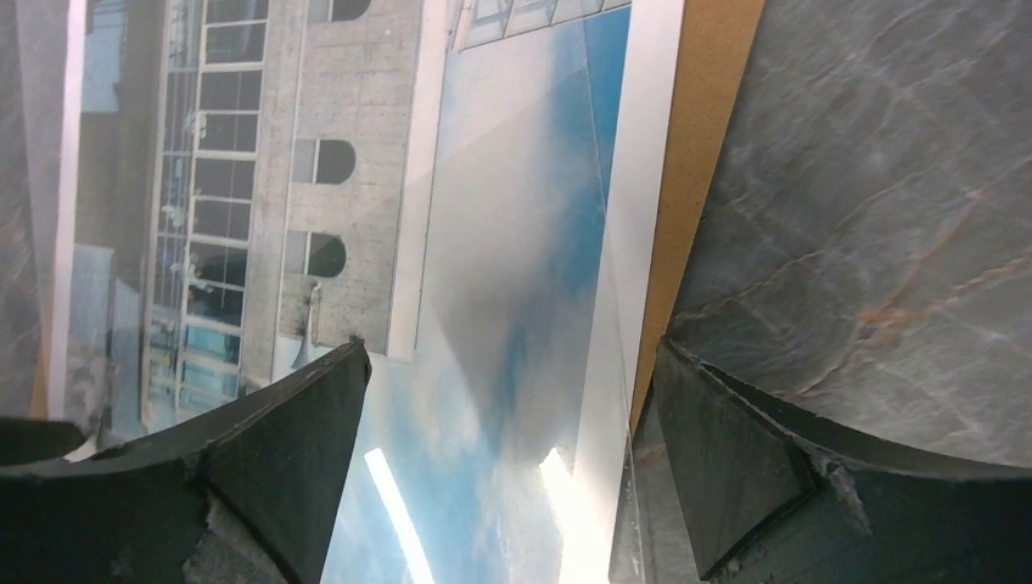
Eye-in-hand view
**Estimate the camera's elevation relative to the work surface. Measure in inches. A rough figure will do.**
6

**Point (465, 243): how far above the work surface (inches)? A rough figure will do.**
0

